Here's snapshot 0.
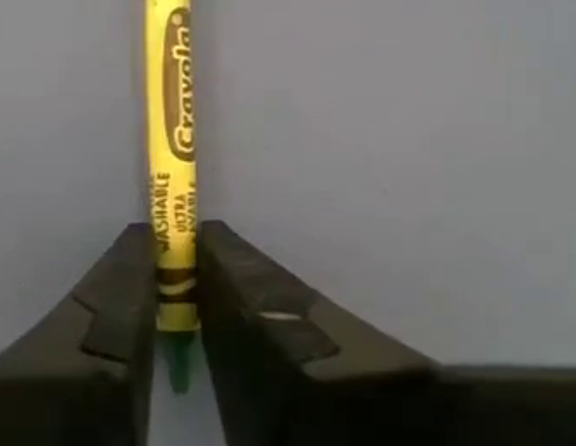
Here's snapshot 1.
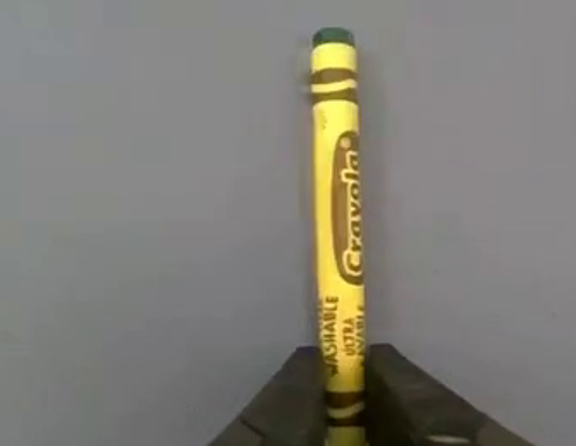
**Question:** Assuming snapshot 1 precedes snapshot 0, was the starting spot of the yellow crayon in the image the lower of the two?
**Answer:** Yes.

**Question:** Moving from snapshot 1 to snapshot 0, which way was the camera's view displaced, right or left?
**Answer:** Right.

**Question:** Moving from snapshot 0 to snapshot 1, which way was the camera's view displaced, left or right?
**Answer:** Left.

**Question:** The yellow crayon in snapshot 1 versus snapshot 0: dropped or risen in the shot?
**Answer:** Dropped.

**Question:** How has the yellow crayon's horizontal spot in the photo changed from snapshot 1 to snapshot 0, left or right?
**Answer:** Left.

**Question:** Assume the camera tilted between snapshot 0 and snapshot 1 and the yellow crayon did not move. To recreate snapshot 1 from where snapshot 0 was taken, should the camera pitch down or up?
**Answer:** Up.

